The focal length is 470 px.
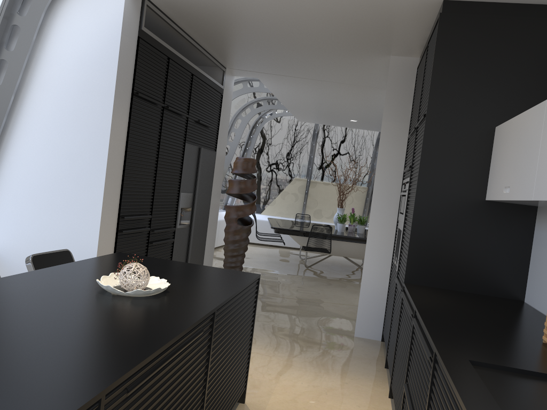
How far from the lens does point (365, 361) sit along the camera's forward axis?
4.20m

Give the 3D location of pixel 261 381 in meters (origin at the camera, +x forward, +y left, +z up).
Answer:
(3.49, 0.09, -1.30)

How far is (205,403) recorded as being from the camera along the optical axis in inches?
86.5

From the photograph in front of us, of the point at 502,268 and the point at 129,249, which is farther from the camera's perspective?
the point at 129,249

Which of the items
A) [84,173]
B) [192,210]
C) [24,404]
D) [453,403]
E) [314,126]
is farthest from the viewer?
[314,126]

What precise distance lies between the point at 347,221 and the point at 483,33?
8.86 meters

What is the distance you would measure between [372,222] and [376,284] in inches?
24.9

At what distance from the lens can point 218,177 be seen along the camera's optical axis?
6.46 metres

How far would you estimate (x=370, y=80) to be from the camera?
19.4ft

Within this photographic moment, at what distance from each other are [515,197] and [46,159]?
11.4 ft

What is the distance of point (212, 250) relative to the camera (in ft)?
21.6

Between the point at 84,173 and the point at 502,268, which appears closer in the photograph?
the point at 502,268

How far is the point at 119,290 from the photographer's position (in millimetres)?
2111

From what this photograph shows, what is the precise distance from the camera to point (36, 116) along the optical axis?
3905mm

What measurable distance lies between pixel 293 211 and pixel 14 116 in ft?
27.8

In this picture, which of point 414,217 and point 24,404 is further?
point 414,217

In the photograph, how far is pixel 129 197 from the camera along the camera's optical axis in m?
4.17

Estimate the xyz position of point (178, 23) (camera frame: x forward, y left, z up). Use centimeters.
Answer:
(460, 93, 177)

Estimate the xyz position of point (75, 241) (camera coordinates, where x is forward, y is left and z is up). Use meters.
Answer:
(3.84, 1.61, -0.29)

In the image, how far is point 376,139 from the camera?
1134 cm

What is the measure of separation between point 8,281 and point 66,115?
2.06m

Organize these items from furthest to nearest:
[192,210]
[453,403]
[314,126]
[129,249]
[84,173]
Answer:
[314,126]
[192,210]
[129,249]
[84,173]
[453,403]

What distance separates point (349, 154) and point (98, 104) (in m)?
8.40
